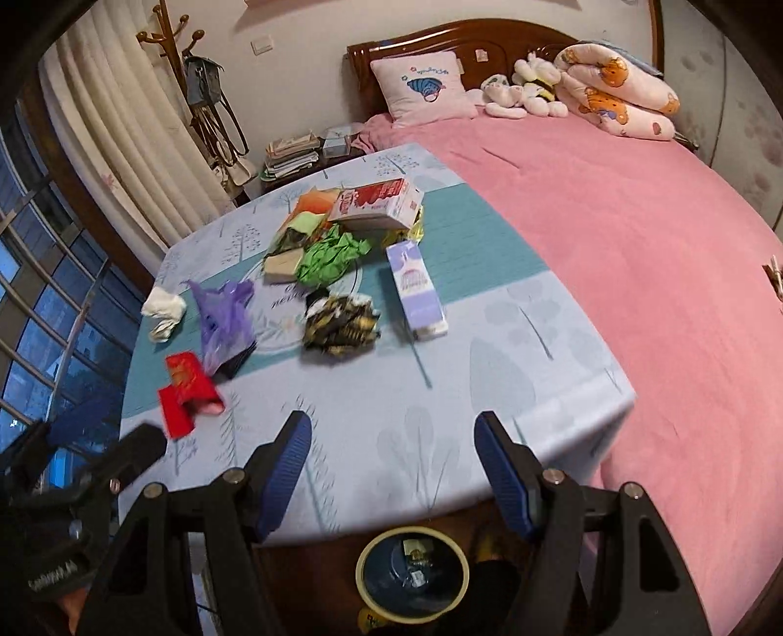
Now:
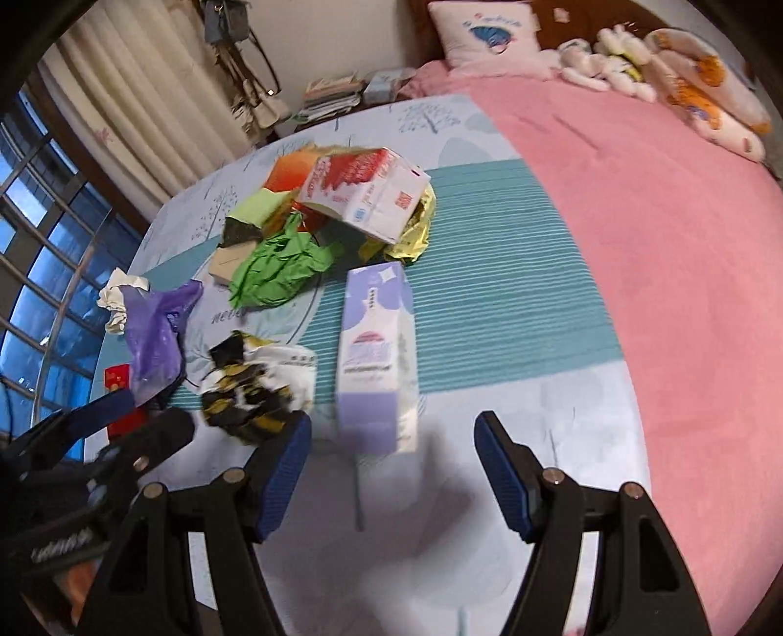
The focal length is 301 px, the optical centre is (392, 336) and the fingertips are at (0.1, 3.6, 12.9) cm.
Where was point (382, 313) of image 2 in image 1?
[413, 262]
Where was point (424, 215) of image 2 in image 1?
[420, 217]
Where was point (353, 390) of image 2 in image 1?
[410, 294]
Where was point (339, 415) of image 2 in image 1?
[405, 309]
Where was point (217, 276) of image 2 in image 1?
[273, 274]
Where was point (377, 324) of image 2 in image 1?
[412, 266]
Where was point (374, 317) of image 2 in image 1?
[409, 264]
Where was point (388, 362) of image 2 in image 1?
[425, 278]
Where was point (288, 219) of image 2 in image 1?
[330, 229]
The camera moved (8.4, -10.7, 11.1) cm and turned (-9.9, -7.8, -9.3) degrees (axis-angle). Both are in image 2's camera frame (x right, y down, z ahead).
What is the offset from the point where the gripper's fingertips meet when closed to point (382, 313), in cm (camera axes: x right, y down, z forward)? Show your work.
Match in image 1: (413, 262)
Lens distortion: small
Corrected for the turn = (413, 262) rotated by (9.9, 7.8, 9.3) degrees = (475, 210)
Disparity in y = 210 - 313 = -103 px
Pixels from centre = 210 - 336 = -126 px
Depth = (focal length * move down - pixels from centre * move ahead) / disparity = (301 * (-10.7) - (-126) * 11.1) / (-103) = (-3220.7 - (-1398.6)) / (-103) = -1822.1 / (-103) = 17.7 cm
Right of the camera = (x - centre x) * depth / focal length = (382 - 392) * 17.7 / 301 = -0.6 cm
Down from the camera = (y - centre y) * depth / focal length = (313 - 336) * 17.7 / 301 = -1.4 cm
From the fingertips = (right, down, depth) - fingertips = (-0.6, -1.4, 17.7) - (0.1, 3.6, 12.9) = (-0.7, -5.0, 4.8) cm
Between the fingers? no
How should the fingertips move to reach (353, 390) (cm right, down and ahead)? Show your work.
Match in image 1: (410, 294)
Lens distortion: small
Corrected for the turn = (410, 294) rotated by (9.9, 7.8, 9.3) degrees = (465, 245)
Disparity in y = 245 - 390 = -145 px
Pixels from centre = 245 - 336 = -91 px
Depth = (focal length * move down - pixels from centre * move ahead) / disparity = (301 * (-10.7) - (-91) * 11.1) / (-145) = (-3220.7 - (-1010.1)) / (-145) = -2210.6 / (-145) = 15.2 cm
Right of the camera = (x - centre x) * depth / focal length = (353 - 392) * 15.2 / 301 = -2.0 cm
Down from the camera = (y - centre y) * depth / focal length = (390 - 336) * 15.2 / 301 = 2.7 cm
From the fingertips = (right, down, depth) - fingertips = (-2.0, 2.7, 15.2) - (0.1, 3.6, 12.9) = (-2.1, -0.9, 2.3) cm
Between the fingers? no
